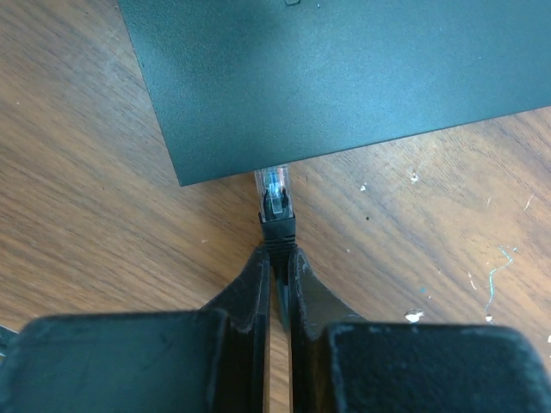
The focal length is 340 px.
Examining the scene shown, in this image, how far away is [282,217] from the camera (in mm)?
127

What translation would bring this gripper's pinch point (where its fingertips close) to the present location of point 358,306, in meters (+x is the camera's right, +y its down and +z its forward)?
(0.040, 0.030, 0.020)

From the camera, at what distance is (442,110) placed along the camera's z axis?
0.353 ft

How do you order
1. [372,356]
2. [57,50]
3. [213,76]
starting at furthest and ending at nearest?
[57,50] → [213,76] → [372,356]

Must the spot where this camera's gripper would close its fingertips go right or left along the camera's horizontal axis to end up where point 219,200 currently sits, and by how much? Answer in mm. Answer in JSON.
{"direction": "left", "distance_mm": 24}

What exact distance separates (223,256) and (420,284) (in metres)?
0.097

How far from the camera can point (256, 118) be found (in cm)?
9.9

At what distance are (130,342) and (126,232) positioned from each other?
0.398 ft

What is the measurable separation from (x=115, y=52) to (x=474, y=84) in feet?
0.392

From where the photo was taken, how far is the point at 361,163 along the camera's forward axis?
139mm

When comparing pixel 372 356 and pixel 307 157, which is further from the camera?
pixel 307 157

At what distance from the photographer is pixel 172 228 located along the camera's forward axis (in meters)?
0.144

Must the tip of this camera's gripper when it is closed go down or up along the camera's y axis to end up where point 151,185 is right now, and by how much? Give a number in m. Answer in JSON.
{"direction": "up", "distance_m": 0.028}

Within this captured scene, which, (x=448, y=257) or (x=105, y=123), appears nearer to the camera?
(x=105, y=123)

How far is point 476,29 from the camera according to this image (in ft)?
0.326

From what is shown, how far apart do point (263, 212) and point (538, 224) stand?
0.133 meters

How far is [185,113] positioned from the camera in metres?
0.094

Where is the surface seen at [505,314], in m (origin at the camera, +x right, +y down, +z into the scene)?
(0.120, 0.055, 0.180)

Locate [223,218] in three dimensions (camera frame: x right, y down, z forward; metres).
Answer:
(-0.025, 0.003, 0.144)

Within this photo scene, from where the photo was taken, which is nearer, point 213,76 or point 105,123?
point 213,76

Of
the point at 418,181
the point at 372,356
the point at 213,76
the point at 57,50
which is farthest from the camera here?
the point at 418,181

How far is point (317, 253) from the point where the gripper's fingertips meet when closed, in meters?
0.018

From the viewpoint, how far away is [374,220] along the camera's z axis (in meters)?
0.150

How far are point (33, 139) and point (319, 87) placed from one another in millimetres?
107

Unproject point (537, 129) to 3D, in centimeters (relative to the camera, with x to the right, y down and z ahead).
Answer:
(10.7, -3.4, 14.0)

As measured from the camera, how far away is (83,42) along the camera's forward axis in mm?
113

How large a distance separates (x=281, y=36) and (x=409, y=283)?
12.8cm
